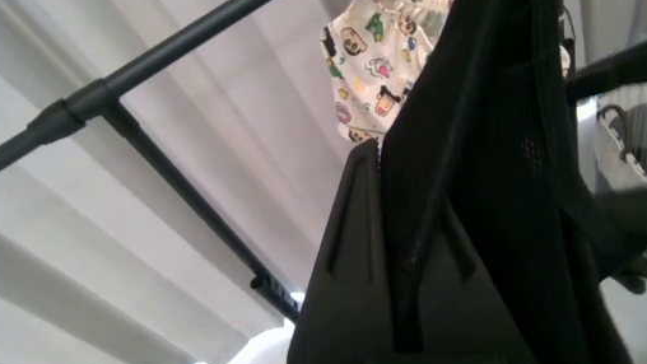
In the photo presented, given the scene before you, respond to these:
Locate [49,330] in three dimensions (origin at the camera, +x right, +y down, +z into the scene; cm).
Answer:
(-75.1, 40.7, 117.3)

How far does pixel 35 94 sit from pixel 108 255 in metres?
0.47

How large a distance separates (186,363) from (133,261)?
532 millimetres

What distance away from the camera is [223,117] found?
41.75 inches

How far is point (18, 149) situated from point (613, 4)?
175.9cm

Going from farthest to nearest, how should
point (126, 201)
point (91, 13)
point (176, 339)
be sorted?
point (176, 339) > point (126, 201) > point (91, 13)

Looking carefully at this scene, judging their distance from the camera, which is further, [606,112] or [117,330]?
[117,330]

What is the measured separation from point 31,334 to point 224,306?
52.4cm

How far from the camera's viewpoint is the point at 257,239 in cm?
133.5

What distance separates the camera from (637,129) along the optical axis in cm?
116.6

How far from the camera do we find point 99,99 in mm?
435

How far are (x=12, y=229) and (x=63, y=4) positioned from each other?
0.54 m

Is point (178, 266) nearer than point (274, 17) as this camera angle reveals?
No

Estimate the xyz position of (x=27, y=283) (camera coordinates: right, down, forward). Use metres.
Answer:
(-0.743, 0.254, 1.074)

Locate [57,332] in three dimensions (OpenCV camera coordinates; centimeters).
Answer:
(-73.8, 42.0, 119.0)

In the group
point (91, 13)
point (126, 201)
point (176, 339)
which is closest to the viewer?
point (91, 13)

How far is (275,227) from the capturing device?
1.35 metres

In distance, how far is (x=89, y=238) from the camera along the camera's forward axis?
1080 millimetres

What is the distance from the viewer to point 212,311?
1.40 meters

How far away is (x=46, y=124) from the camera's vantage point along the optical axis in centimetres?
42.1

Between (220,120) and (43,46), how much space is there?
39.1 cm

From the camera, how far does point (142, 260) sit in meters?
1.18
